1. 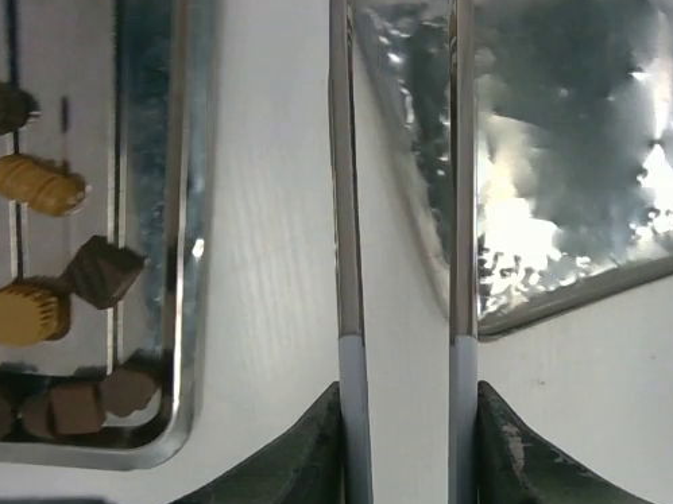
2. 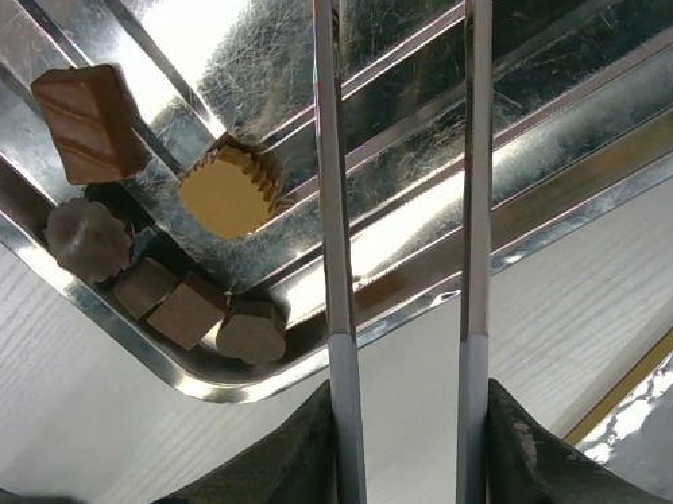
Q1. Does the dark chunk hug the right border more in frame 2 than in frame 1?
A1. yes

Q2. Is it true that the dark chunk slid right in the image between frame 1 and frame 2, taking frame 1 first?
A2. yes

